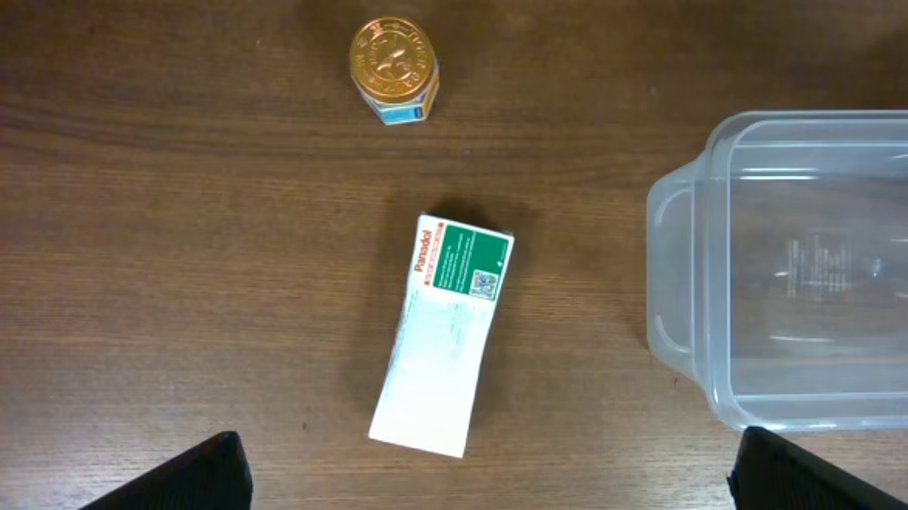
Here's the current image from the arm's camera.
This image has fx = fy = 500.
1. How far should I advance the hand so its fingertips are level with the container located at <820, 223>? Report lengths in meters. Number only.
0.223
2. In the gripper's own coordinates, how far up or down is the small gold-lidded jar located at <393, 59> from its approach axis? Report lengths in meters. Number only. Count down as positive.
-0.062
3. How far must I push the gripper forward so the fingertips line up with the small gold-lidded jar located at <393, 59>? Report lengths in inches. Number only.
7.4
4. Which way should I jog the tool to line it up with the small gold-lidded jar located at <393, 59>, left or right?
left
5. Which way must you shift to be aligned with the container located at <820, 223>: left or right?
right
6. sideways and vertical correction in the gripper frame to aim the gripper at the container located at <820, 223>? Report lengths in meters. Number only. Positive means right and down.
0.201, 0.033
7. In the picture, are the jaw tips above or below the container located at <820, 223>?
below
